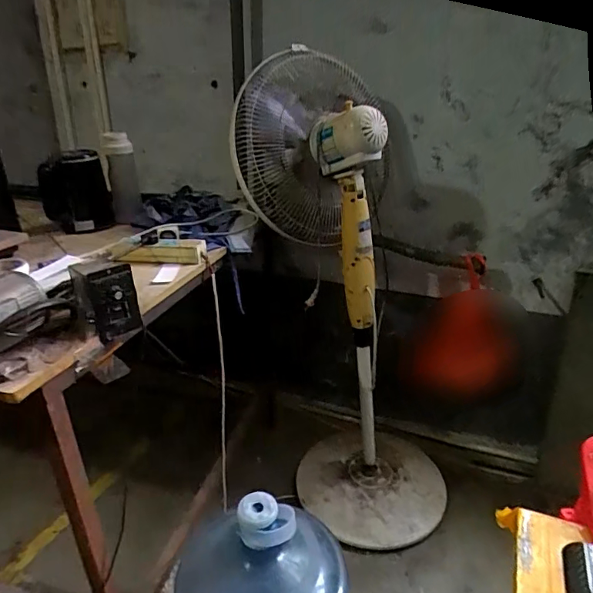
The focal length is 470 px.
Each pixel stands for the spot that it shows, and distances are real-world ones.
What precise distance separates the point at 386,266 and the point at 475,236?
22.6 centimetres

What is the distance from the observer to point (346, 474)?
1220mm

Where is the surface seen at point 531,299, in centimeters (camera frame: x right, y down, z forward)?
(58.5, 0.9, 116.5)

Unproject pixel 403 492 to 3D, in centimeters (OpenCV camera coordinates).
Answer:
(26.3, 48.0, 114.4)

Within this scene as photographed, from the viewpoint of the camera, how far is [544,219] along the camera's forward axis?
1083 mm

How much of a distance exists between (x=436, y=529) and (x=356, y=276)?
0.651m

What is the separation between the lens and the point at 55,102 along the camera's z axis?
5.679ft

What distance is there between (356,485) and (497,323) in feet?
1.817

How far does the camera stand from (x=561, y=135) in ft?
3.284

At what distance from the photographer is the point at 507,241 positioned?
112.5cm

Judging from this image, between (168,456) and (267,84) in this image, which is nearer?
(267,84)

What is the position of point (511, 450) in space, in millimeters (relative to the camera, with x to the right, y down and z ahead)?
(583, 418, 1267)

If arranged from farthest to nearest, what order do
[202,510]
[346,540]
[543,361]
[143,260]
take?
[543,361] → [346,540] → [202,510] → [143,260]

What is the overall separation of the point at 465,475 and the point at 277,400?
0.578 metres

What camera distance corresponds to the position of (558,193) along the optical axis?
1048mm

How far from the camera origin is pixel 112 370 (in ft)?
2.165

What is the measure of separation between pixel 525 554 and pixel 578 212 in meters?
0.956

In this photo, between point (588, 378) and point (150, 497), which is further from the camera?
point (150, 497)

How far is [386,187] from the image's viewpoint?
3.647 ft

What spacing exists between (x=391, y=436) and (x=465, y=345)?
0.354m

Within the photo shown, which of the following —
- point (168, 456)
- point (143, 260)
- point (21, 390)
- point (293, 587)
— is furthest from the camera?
point (168, 456)

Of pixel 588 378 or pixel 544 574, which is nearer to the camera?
pixel 544 574

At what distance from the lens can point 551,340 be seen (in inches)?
46.65
